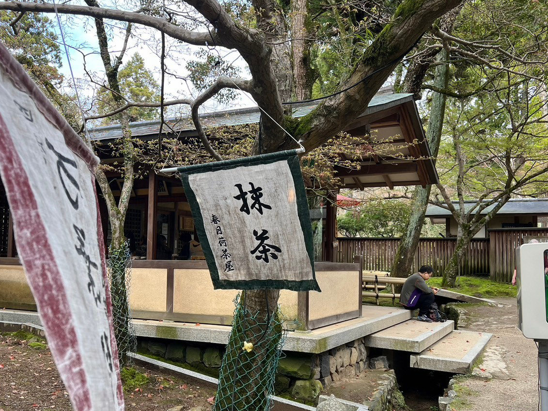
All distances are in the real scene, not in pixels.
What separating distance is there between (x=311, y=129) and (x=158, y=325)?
541 cm

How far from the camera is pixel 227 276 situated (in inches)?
165

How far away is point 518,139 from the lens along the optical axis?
16605mm

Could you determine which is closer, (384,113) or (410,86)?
(384,113)

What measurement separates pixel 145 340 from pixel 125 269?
2.19m

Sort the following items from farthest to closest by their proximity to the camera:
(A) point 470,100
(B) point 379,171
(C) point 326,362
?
(A) point 470,100, (B) point 379,171, (C) point 326,362

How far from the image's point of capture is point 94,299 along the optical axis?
152 cm

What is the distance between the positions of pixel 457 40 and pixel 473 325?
8209 millimetres

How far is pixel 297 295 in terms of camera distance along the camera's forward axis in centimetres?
781

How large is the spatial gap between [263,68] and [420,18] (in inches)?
61.0

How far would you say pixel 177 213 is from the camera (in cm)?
1518

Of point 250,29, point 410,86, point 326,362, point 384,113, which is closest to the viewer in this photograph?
point 250,29

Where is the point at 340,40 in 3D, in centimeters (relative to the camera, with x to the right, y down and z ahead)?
(188, -466, 1305)

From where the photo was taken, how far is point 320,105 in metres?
4.66

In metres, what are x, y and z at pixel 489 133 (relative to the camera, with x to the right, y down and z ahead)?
(8.26, -2.76, 17.67)

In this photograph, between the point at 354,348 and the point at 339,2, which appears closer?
the point at 354,348

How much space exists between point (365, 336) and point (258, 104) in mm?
6553

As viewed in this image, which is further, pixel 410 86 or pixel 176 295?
pixel 410 86

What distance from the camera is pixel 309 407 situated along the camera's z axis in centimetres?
654

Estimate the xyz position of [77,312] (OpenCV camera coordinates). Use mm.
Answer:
(-558, 303, 1247)

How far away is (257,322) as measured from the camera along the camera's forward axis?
13.7ft

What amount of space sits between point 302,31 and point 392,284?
334 inches

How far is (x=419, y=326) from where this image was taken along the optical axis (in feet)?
35.8
